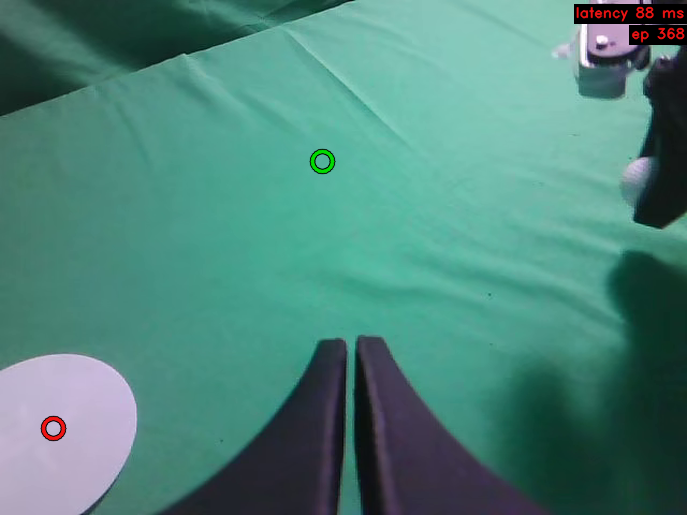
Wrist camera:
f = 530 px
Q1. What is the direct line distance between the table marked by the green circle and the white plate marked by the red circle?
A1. ~306 mm

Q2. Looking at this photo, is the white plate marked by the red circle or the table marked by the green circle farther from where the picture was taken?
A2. the table

